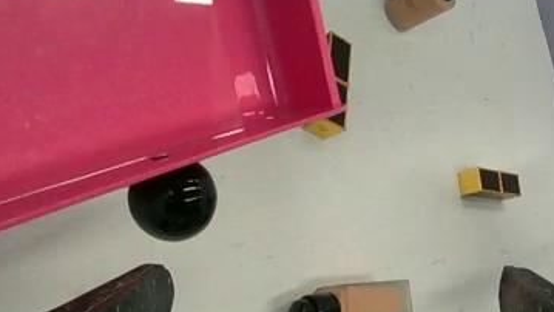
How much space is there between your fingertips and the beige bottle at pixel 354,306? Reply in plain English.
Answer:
The beige bottle at pixel 354,306 is located 25.6 centimeters from the end effector's fingertips.
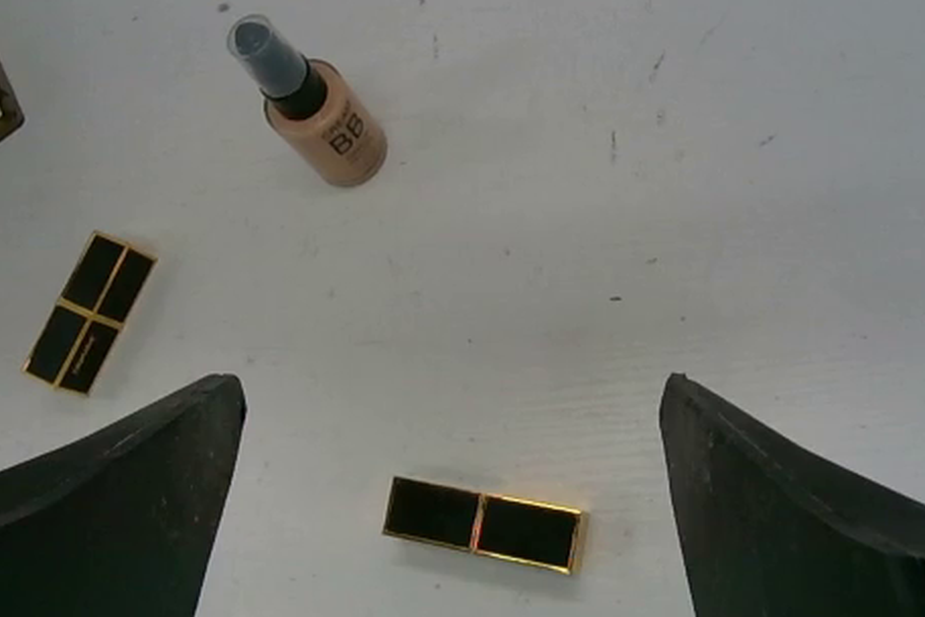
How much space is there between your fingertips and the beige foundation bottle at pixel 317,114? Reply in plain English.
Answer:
The beige foundation bottle at pixel 317,114 is located 20.9 centimeters from the end effector's fingertips.
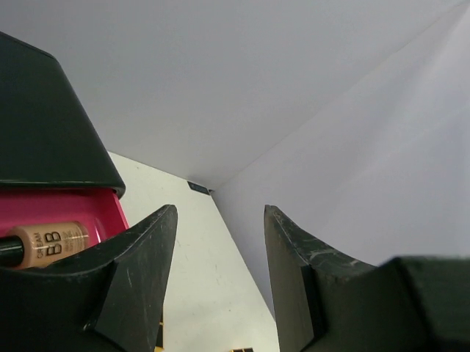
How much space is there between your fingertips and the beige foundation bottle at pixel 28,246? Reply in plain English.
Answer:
The beige foundation bottle at pixel 28,246 is located 15.7 centimeters from the end effector's fingertips.
